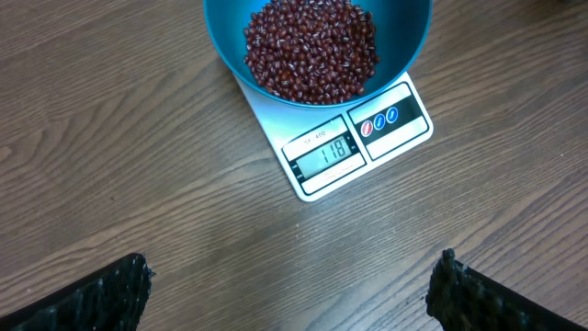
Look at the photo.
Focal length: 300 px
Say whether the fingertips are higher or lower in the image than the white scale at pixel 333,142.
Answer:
lower
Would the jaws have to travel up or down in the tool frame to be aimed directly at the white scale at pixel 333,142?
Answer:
down
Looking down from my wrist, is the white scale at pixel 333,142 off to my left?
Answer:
no
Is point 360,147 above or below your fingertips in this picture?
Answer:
above
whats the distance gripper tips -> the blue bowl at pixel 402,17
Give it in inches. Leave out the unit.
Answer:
9.6
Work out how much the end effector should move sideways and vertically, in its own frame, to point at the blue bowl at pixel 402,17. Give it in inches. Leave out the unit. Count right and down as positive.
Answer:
3.6, -3.0
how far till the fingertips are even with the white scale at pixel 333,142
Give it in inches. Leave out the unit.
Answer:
7.9
